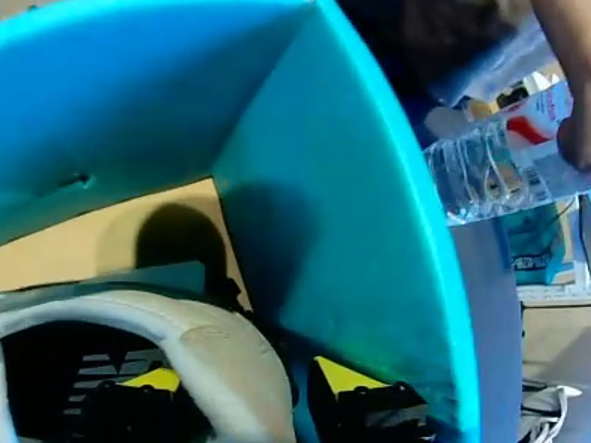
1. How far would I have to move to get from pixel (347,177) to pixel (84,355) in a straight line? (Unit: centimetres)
It comes to 12.0 cm.
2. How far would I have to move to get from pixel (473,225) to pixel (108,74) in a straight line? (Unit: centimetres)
It comes to 32.5 cm.
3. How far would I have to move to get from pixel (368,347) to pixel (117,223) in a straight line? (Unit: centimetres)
It comes to 14.2 cm.
